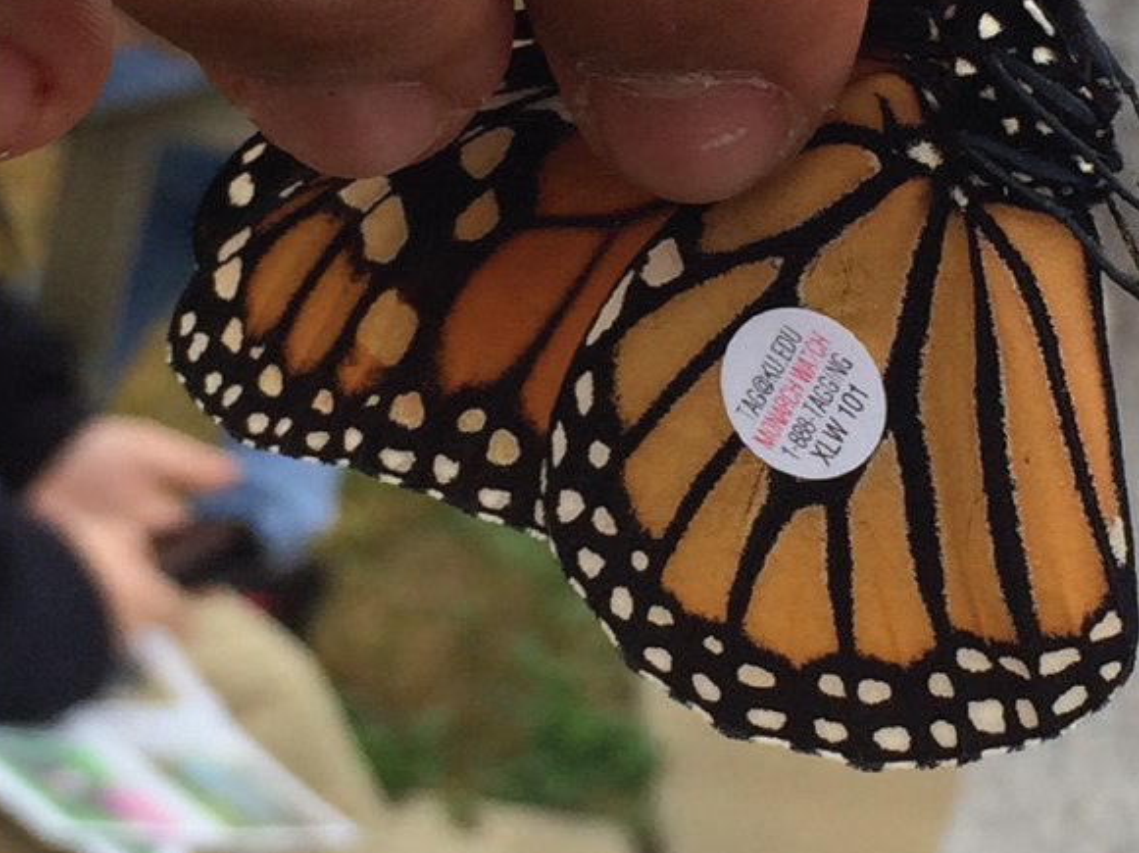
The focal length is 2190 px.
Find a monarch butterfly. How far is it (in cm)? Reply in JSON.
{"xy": [751, 365], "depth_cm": 11.3}
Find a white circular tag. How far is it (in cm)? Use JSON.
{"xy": [802, 393], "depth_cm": 11.2}
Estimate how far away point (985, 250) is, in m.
0.11
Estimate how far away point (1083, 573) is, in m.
0.11
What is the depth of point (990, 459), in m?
0.11
